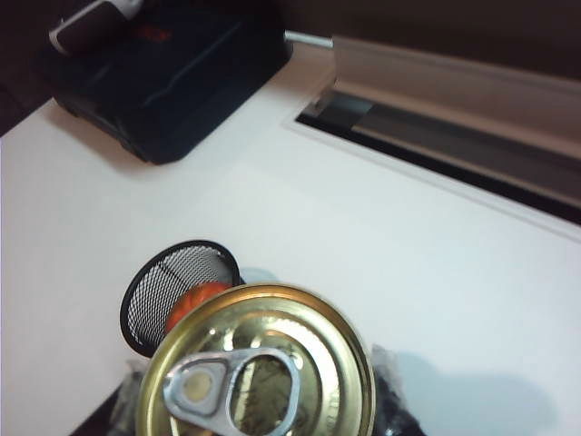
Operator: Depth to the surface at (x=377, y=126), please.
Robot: 19.2 inches
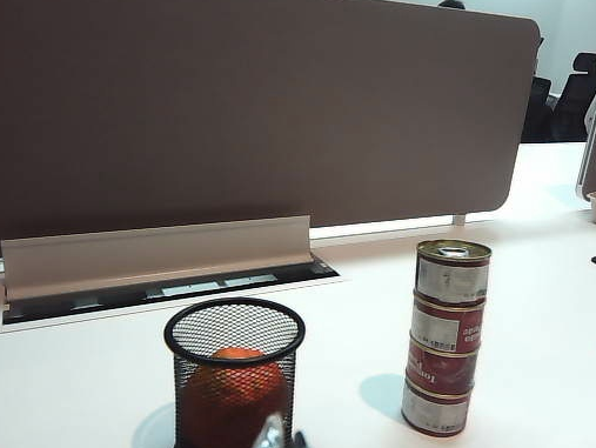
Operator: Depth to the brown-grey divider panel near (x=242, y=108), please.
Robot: 27.6 inches
